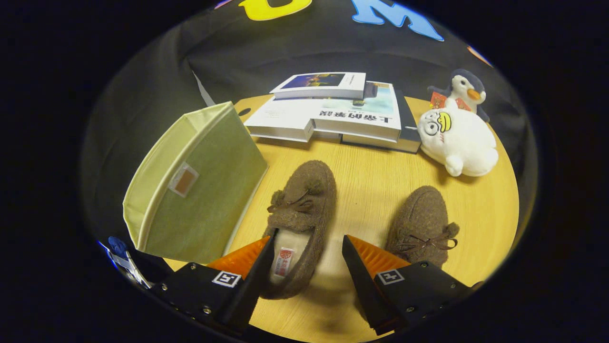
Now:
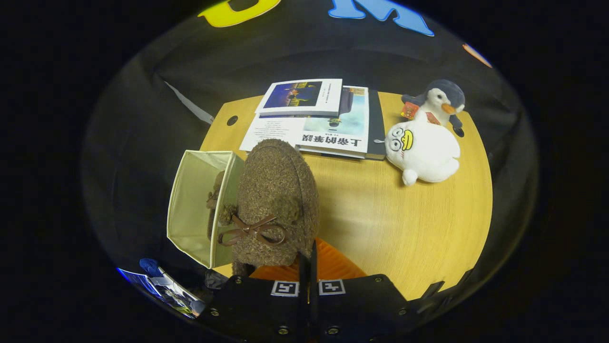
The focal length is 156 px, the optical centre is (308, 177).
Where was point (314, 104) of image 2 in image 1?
[336, 85]
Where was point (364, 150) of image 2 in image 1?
[397, 128]
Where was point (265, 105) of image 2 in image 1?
[283, 87]
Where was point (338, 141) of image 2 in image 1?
[363, 117]
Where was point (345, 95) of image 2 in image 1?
[369, 86]
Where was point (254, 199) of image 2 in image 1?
moved
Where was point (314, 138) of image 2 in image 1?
[334, 114]
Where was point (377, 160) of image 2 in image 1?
[409, 153]
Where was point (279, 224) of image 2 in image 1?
moved
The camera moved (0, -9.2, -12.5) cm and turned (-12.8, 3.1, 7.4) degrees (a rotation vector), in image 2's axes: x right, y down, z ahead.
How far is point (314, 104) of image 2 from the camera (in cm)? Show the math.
In image 1: (336, 85)
Lens distortion: too large to triangulate
Depth by eye ≈ 36.3 cm
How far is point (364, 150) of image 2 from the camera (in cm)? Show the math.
In image 1: (397, 128)
Lens distortion: too large to triangulate
Depth by eye ≈ 32.3 cm
